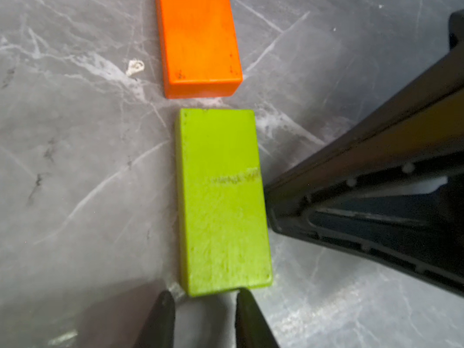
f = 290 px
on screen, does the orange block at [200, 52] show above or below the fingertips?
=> Above
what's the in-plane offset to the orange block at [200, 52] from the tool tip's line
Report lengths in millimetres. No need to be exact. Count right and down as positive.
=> -3, -65
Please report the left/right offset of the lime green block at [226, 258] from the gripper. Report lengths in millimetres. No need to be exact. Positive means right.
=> 6
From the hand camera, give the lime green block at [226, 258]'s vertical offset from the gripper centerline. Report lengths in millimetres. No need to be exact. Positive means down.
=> -12
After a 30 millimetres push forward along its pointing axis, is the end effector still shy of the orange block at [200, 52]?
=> Yes
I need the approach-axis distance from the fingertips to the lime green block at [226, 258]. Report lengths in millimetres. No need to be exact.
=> 7
